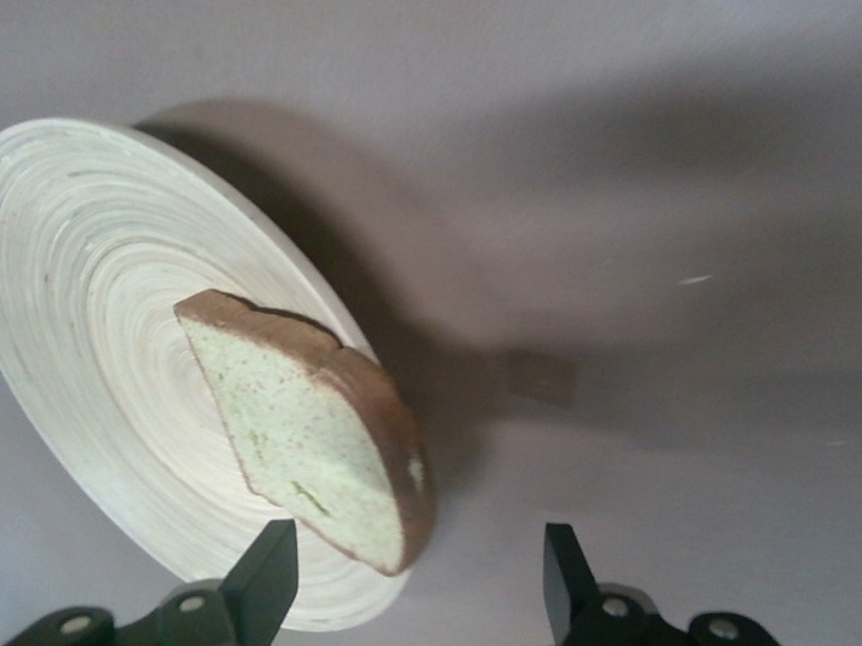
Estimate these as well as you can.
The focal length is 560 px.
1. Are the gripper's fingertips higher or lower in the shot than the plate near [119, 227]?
lower
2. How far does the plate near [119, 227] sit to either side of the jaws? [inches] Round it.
6 in left
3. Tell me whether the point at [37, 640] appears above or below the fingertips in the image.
below
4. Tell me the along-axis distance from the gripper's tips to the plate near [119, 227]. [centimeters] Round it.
roughly 12 cm
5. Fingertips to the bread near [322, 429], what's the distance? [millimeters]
roughly 70 mm
